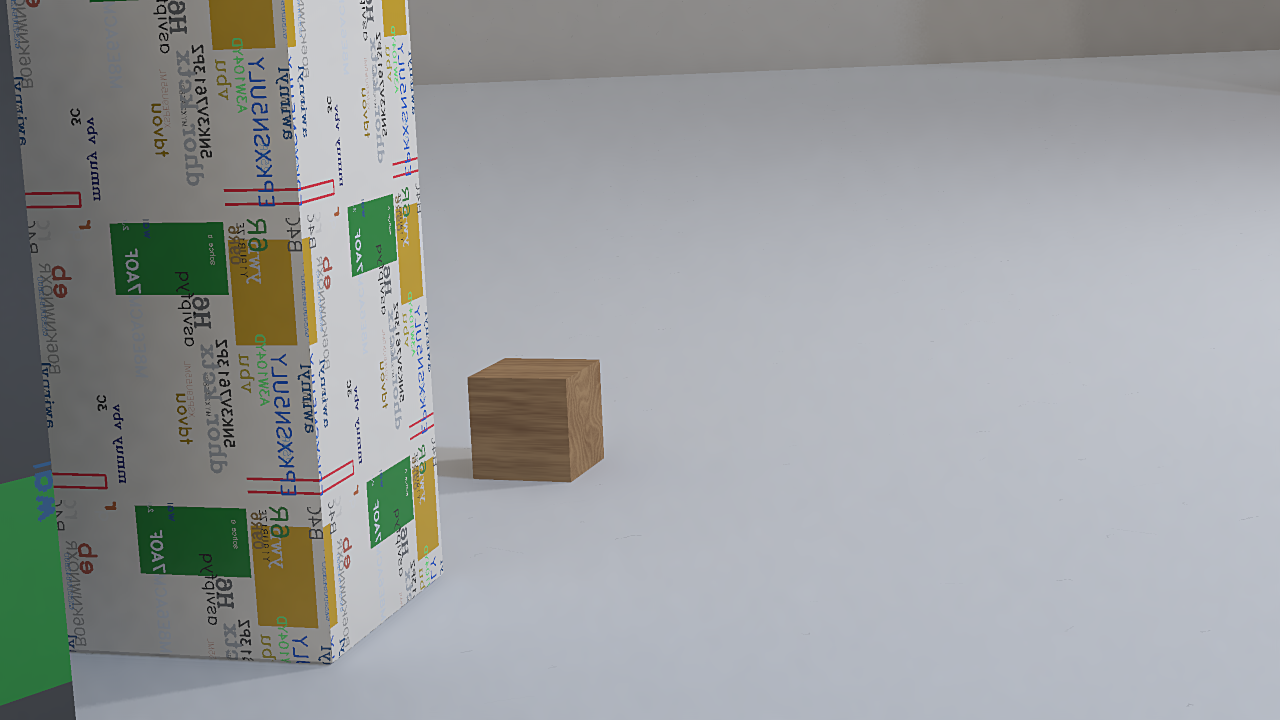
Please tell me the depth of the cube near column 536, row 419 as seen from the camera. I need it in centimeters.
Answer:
59.9 cm
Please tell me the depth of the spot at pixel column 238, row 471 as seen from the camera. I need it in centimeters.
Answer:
44.4 cm
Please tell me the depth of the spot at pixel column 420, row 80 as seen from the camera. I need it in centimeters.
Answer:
294.5 cm
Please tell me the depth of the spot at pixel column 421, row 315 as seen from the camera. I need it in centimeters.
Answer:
49.5 cm
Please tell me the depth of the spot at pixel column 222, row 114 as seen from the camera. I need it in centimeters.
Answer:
42.9 cm
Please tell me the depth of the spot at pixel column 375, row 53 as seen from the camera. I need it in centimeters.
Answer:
46.7 cm
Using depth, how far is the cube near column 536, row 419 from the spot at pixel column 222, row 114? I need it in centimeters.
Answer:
19.1 cm
